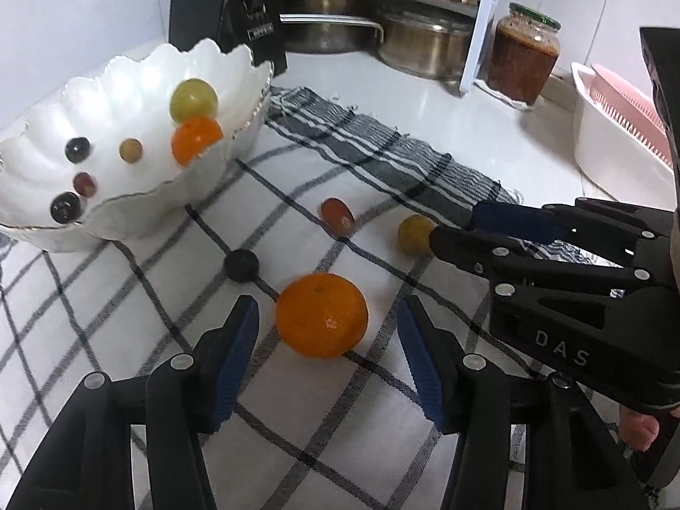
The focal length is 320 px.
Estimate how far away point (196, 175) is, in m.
0.172
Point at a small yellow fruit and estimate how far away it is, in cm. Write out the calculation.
Pixel: (415, 233)
Endpoints: (410, 256), (419, 214)
Span in pixels = √((419 - 410)² + (256 - 214)²) = 43 px
Actual span ≈ 2.8 cm
Distance from the camera = focal length × actual span / span in pixels = 320 × 2.8 / 43 = 20.8 cm
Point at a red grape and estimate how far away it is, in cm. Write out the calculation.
Pixel: (337, 213)
Endpoints: (324, 200), (351, 234)
Span in pixels = √((351 - 324)² + (234 - 200)²) = 43 px
Actual span ≈ 3.0 cm
Distance from the camera = focal length × actual span / span in pixels = 320 × 3.0 / 43 = 22.3 cm
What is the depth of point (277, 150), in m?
0.272
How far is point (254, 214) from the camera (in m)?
0.223
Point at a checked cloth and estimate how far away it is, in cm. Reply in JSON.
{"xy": [76, 335], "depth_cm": 14.9}
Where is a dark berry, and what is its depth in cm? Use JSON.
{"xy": [240, 266], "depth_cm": 18.2}
